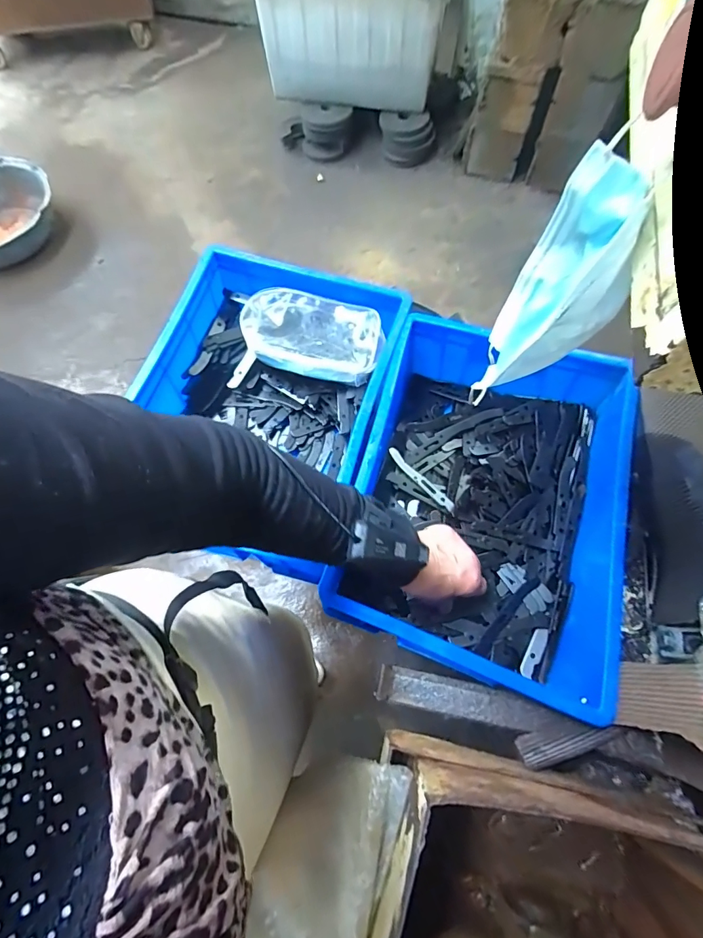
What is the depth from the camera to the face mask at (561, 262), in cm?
29.8
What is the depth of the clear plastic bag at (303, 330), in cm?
60.8
